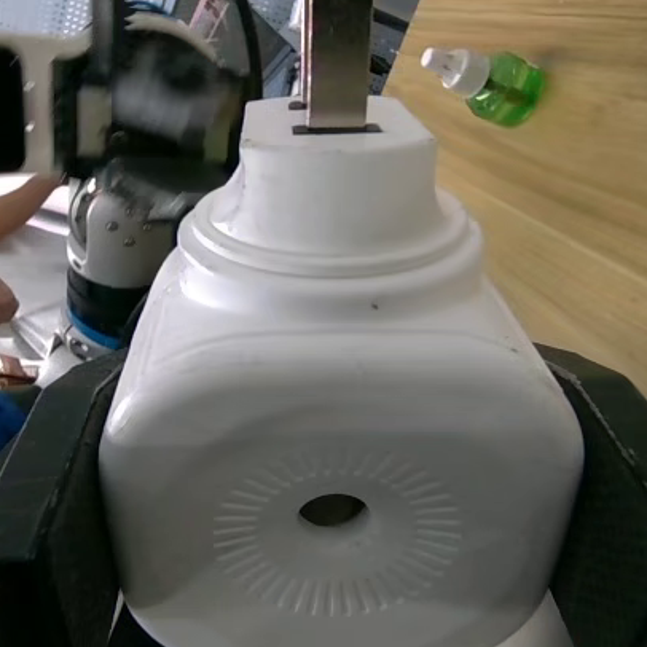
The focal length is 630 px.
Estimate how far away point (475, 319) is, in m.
0.070
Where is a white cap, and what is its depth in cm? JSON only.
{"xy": [464, 70], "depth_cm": 41.6}
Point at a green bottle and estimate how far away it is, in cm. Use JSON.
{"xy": [499, 86], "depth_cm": 41.6}
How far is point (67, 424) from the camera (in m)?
0.072
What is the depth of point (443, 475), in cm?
6.8
